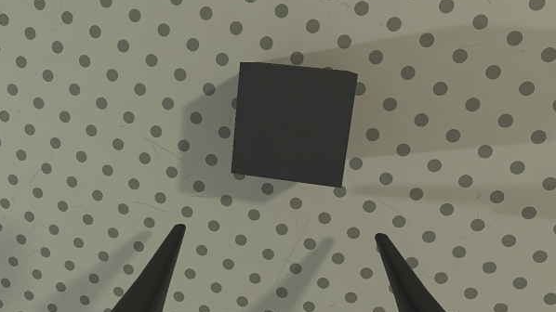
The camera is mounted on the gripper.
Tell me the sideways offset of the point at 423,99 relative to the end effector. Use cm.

right 7.3

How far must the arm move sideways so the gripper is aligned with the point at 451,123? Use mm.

right 88

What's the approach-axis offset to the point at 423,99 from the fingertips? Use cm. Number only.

4.1

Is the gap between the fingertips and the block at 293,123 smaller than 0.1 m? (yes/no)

Yes.

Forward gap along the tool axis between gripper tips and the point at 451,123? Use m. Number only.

0.037

